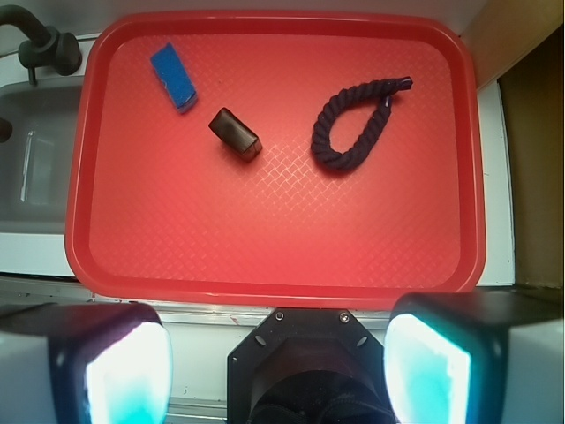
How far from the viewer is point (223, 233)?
0.293 m

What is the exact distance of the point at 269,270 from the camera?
28.9cm

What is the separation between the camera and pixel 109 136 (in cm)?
30.6

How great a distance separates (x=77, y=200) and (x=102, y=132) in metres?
0.079

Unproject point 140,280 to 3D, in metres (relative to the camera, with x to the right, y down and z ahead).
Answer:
(-0.128, 0.064, 0.289)

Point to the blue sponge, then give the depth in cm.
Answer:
(172, 77), 29.7 cm

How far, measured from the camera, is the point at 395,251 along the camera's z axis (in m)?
0.287

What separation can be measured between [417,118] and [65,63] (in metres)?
0.393

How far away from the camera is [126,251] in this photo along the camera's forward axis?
29.4cm

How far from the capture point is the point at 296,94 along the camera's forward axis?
0.303 metres

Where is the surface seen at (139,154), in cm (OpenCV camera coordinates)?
(-13.5, -6.6, 30.3)

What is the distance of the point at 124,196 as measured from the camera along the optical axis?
30.0 cm

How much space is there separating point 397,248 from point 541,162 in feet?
0.559

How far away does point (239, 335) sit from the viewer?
0.289m

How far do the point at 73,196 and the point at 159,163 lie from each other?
0.306ft
